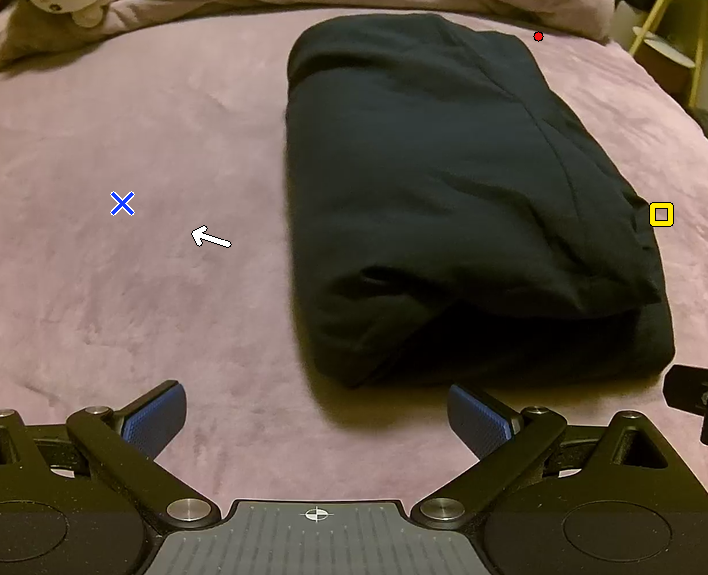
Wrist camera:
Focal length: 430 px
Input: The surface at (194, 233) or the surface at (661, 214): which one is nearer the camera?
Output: surface at (194, 233)
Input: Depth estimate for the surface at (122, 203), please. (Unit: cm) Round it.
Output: 33
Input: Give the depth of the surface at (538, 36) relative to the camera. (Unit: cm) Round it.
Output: 62
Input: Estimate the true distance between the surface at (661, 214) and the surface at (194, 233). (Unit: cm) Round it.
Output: 46
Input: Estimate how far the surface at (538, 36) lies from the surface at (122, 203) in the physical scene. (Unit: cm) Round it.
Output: 72
